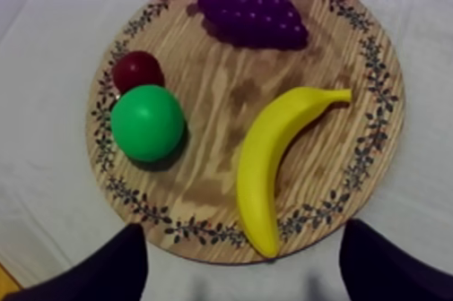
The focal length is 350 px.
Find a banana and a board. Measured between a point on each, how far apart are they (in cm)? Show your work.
Banana: pixel (272, 166), depth ≈ 29.3 cm
Board: pixel (216, 107), depth ≈ 35.0 cm
Gap in the image plane ≈ 7.9 cm
Depth gap = 35.0 - 29.3 = 5.7 cm
Straight-line distance = sqrt(gap in the image plane^2 + depth gap^2) = sqrt(7.9^2 + 5.7^2) = 9.7 cm
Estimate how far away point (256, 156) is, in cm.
29.2
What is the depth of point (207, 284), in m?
0.306
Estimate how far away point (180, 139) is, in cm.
34.7
